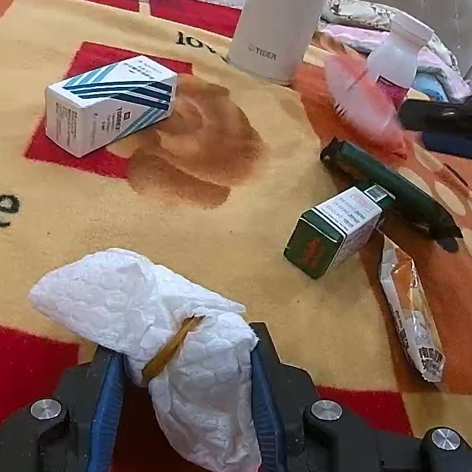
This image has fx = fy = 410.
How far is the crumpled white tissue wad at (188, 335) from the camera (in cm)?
11.6
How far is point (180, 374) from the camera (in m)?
0.101
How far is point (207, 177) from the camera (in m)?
0.207
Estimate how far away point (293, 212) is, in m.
0.207
